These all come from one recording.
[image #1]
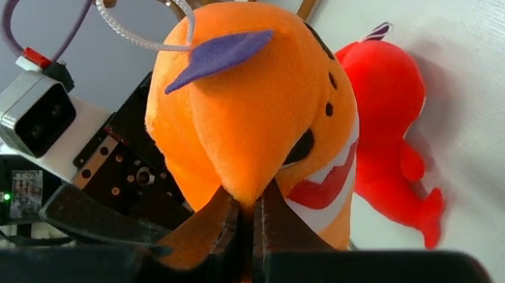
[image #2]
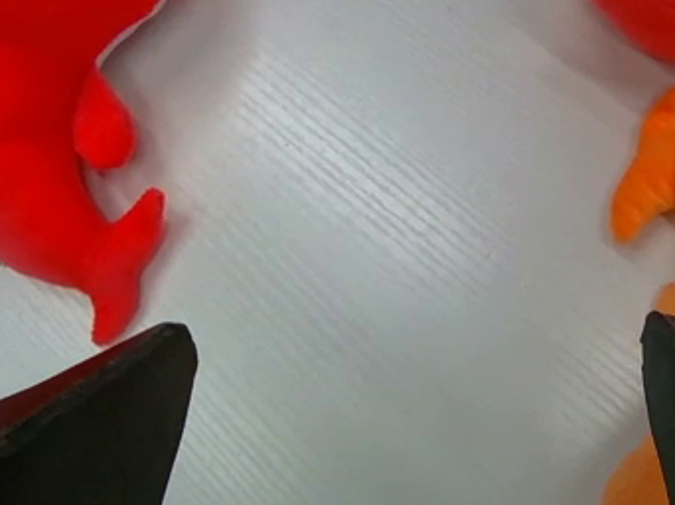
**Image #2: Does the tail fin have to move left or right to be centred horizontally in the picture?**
right

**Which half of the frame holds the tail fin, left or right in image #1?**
right

